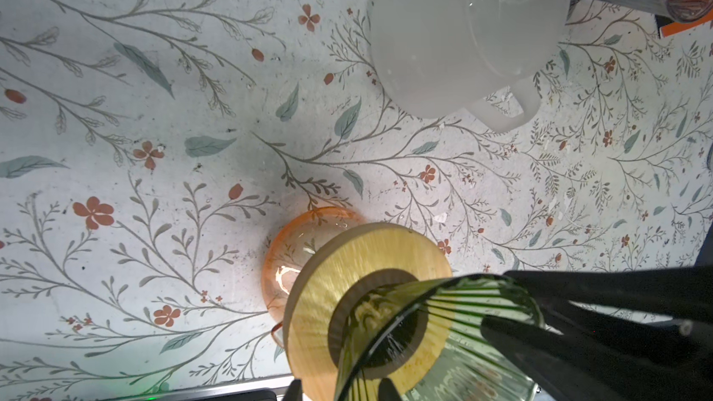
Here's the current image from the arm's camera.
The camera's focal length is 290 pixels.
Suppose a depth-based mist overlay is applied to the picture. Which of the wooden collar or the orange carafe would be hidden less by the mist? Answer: the wooden collar
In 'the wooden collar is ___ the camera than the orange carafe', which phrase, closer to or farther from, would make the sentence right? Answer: closer to
